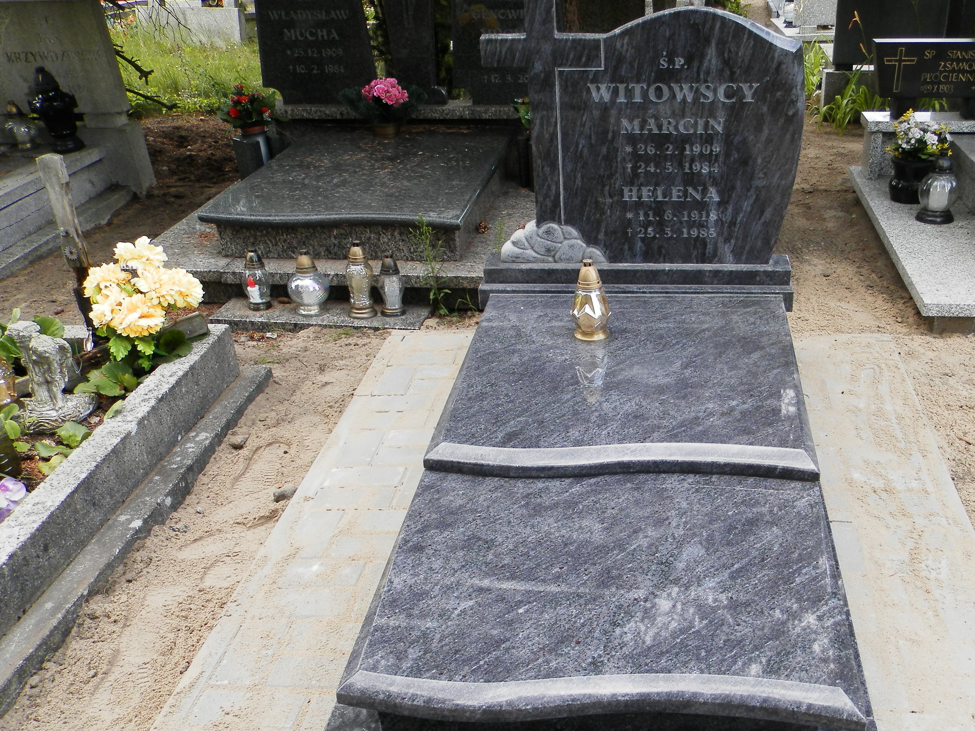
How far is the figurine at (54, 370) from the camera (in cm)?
256.3
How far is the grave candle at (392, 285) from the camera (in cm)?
334.9
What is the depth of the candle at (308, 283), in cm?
336.0
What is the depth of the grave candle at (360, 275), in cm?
332.9
